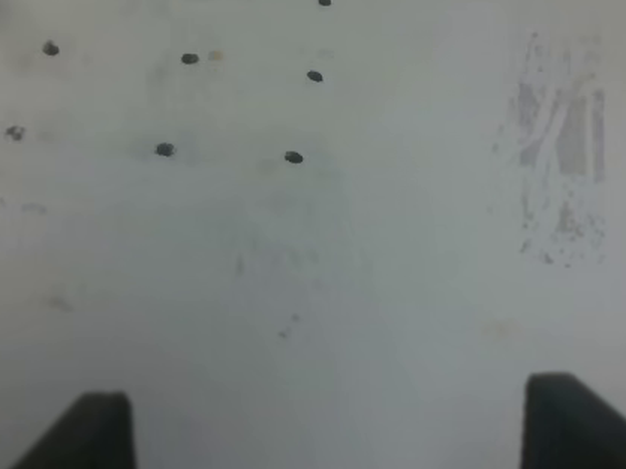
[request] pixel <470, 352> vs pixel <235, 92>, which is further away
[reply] Pixel <235, 92>
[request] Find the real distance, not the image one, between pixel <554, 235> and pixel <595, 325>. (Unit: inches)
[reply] ~2.0 inches
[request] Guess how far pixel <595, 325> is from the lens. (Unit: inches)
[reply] ~16.5 inches
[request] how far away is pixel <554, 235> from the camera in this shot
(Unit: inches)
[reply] ~17.7 inches
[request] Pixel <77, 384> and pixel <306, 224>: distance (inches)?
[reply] ~5.4 inches
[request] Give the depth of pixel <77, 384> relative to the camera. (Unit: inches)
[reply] ~16.2 inches
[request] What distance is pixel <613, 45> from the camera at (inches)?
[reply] ~20.9 inches
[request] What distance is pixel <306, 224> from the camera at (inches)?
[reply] ~18.1 inches
